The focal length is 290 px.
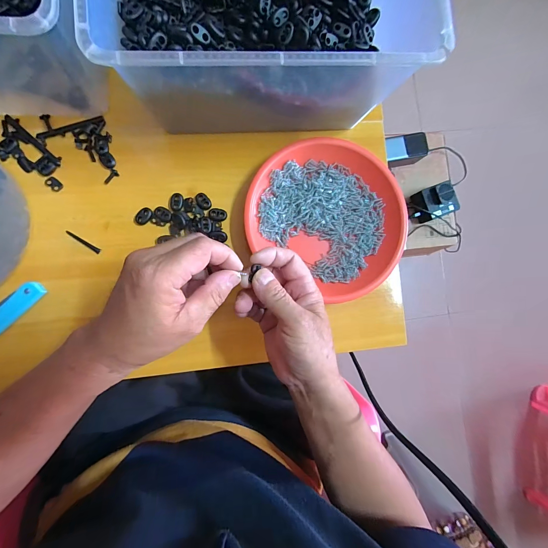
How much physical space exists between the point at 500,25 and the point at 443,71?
33.3 cm

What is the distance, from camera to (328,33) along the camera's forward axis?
0.307 metres

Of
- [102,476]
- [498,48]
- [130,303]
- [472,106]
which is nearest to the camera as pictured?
[130,303]

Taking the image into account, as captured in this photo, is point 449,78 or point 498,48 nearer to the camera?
point 498,48

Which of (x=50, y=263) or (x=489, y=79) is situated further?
(x=489, y=79)

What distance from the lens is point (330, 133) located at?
383 millimetres

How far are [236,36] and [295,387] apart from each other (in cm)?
36.1

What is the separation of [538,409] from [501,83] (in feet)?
5.173

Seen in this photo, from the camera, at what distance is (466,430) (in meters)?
0.920

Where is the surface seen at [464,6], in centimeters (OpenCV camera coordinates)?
(97.6, -137.0, 147.1)

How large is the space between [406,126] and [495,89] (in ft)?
3.386

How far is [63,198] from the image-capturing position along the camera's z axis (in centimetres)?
33.5

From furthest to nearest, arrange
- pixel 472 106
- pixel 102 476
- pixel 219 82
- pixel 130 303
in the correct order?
1. pixel 472 106
2. pixel 102 476
3. pixel 219 82
4. pixel 130 303

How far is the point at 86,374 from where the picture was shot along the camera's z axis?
0.710 ft

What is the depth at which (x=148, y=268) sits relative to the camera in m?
0.202

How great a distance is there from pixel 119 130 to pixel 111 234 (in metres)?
0.126

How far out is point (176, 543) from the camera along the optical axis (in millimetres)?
212

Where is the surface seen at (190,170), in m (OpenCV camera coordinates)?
(-0.105, -0.130, 0.362)

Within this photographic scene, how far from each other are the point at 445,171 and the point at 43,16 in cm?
76.2

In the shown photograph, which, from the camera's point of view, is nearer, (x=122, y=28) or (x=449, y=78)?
(x=122, y=28)

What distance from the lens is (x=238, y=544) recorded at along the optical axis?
212mm

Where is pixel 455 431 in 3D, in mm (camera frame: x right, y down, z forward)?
(580, 503, 920)

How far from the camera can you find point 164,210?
343 millimetres
